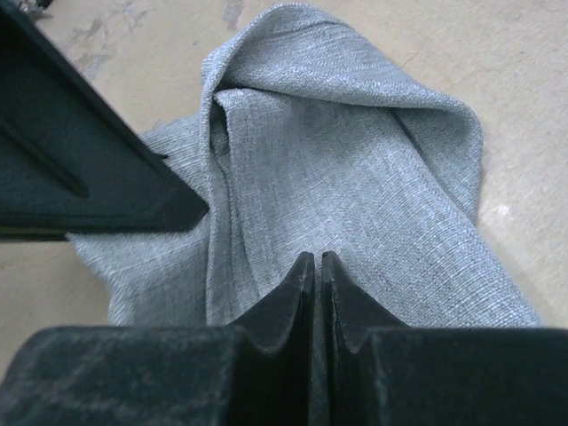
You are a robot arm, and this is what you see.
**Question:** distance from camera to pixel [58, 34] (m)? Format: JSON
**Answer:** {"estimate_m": 0.352}

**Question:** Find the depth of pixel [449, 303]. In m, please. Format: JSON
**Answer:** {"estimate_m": 0.116}

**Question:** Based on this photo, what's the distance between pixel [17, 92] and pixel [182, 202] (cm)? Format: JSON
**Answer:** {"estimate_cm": 5.6}

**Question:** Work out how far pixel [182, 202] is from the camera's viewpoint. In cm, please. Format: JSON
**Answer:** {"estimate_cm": 14.0}

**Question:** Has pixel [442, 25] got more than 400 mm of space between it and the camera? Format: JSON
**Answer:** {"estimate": false}

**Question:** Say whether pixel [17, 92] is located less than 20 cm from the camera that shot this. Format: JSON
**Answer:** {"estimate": true}

